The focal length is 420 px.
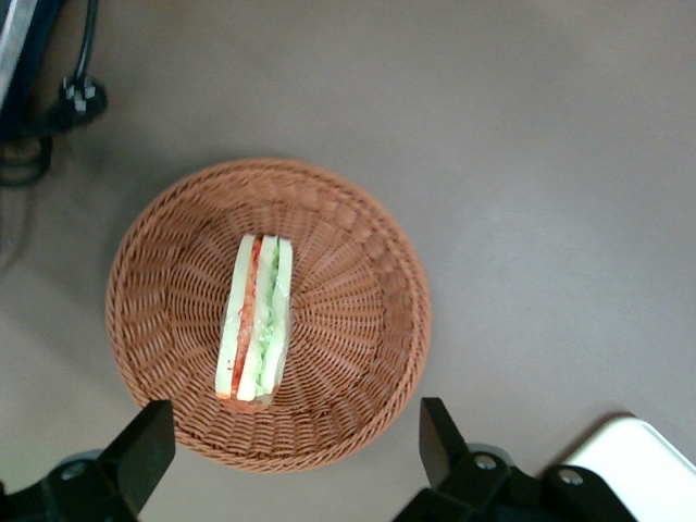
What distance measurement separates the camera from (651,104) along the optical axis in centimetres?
39.9

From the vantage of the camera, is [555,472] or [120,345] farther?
[120,345]

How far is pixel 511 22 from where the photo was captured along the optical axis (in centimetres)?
38.8

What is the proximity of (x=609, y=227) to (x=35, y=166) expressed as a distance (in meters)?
0.565

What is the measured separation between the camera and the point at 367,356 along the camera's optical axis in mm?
430

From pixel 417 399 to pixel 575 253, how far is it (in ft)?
0.724

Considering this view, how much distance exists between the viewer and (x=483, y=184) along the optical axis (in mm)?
411

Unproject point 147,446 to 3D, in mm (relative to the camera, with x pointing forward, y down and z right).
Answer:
(124, 53, -61)

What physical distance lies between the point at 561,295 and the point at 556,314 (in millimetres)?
21

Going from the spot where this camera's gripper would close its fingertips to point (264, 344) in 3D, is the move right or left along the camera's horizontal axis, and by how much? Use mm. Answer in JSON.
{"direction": "left", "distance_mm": 56}

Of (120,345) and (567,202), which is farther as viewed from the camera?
(567,202)

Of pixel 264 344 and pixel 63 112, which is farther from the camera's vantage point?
pixel 63 112

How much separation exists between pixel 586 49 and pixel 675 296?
262 millimetres

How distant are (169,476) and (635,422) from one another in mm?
509

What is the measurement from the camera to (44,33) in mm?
365

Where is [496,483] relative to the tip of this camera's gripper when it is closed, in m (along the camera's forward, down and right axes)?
(-0.066, -0.002, 0.046)

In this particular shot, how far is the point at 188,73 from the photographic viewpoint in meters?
0.395

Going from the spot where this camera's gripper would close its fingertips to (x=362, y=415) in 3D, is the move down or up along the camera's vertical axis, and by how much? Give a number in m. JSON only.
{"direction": "down", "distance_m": 0.091}

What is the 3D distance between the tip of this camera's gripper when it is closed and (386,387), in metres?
0.250

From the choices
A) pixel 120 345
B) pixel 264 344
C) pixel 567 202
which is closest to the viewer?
pixel 264 344

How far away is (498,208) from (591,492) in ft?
1.155

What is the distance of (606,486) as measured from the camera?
3.79 inches

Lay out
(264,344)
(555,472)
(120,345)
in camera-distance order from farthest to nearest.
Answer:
(120,345) > (264,344) > (555,472)

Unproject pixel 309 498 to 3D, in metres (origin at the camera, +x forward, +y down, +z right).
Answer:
(0.466, 0.258, -0.046)

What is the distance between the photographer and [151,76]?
39.5 centimetres

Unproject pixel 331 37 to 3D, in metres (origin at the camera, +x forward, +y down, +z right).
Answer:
(0.390, -0.213, -0.019)

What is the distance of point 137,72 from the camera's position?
39.5cm
